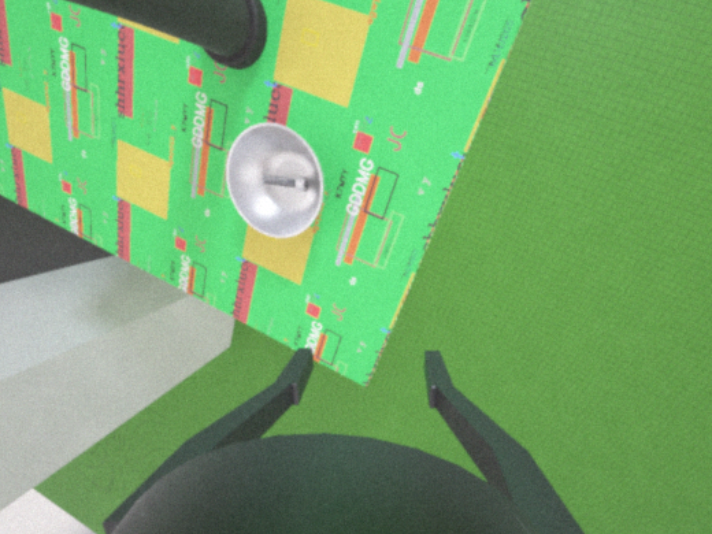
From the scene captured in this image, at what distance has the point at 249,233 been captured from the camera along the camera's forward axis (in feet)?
1.58

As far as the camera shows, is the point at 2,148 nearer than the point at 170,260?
No

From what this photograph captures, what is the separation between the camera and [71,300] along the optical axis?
122.6 cm

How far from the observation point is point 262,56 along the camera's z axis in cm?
39.1

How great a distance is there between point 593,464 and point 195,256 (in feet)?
5.76

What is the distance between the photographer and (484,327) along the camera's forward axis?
1301 mm

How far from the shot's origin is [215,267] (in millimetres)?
528

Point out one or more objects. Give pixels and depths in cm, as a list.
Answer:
- bowl (274, 160): 42.2 cm
- bolt (290, 182): 40.6 cm

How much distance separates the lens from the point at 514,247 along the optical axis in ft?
3.80

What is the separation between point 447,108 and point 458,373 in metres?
1.33

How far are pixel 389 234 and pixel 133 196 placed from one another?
1.421 ft

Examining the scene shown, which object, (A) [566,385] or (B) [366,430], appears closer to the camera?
(A) [566,385]

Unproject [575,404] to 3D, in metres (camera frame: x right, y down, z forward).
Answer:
(0.936, 0.582, 1.248)

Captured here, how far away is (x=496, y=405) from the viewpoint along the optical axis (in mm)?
1391

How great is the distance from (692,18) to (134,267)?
215.7cm

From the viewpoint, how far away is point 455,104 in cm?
32.4

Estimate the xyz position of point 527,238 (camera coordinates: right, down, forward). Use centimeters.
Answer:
(65.8, -10.7, 112.9)

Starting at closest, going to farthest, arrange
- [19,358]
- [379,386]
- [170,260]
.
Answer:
[170,260]
[19,358]
[379,386]
